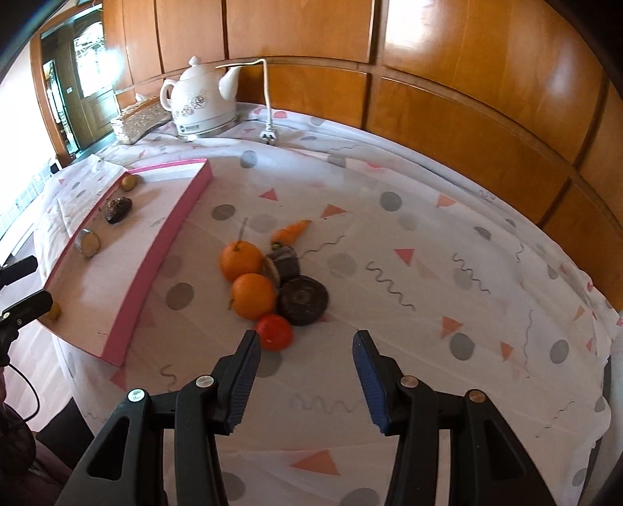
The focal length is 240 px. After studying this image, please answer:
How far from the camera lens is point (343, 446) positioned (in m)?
0.145

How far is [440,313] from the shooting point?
0.705 feet

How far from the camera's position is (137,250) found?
24.2cm

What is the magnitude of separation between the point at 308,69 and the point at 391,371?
510mm

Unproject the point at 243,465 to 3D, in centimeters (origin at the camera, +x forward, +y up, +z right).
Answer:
(13.1, -14.4, -4.7)

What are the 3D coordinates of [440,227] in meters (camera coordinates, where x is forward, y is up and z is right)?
(0.277, 0.059, 0.177)

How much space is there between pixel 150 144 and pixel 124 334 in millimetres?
511

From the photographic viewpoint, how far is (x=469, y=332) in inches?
7.90

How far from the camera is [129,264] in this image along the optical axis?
0.228 meters

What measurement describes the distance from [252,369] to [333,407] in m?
0.103

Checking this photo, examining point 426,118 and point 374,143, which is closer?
point 426,118

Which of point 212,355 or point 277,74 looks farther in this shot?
point 277,74

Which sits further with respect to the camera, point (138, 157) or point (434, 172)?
point (138, 157)

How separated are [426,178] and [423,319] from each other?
0.235 metres

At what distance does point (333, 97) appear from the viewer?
371 millimetres

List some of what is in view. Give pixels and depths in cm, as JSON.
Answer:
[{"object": "small carrot", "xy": [291, 232], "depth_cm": 25.0}, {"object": "pink-rimmed tray", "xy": [156, 253], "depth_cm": 21.7}, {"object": "white electric kettle", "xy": [199, 103], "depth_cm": 36.6}, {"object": "red tomato", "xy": [275, 332], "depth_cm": 17.8}]

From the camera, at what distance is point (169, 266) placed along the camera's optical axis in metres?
0.231

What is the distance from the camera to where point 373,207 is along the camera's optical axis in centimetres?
29.8
